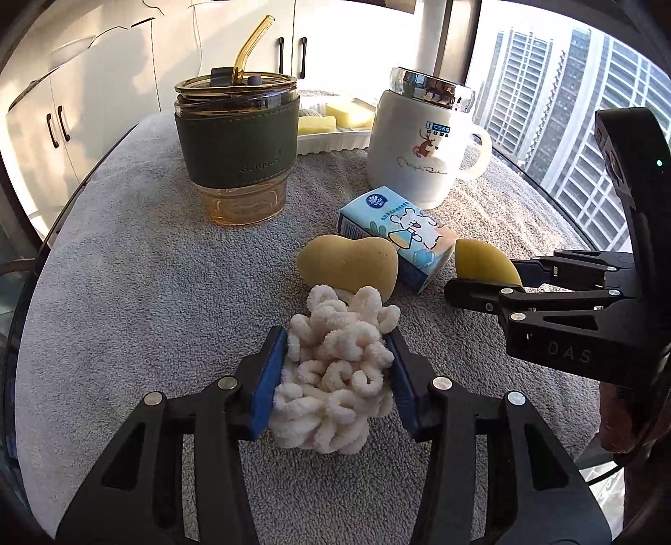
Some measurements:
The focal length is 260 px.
Input: Estimate the depth separation of the surface at (384,106) relative to the grey terry towel at (126,294).
Output: 4.3cm
Input: Please compute the straight-line distance between the white looped chenille scrunchie at (336,369) and the grey terry towel at (126,294).
Output: 15.8cm
Input: Which is further into the scene, the white looped chenille scrunchie at (336,369) or the tan gourd-shaped sponge at (348,268)?
Output: The tan gourd-shaped sponge
Input: Work out how far the surface at (136,155) is from the camera's viewpoint.
Output: 28.6cm
Input: How far would I have to move to get from the surface at (136,155) to the tan gourd-shaped sponge at (348,268) in a straight line?
Output: 39.0cm
Input: Which object lies further away from the lens, the surface at (433,362) or the surface at (447,131)?
Output: The surface at (447,131)
Input: From the surface at (448,294), how far is the surface at (384,106)?
Output: 15.9cm
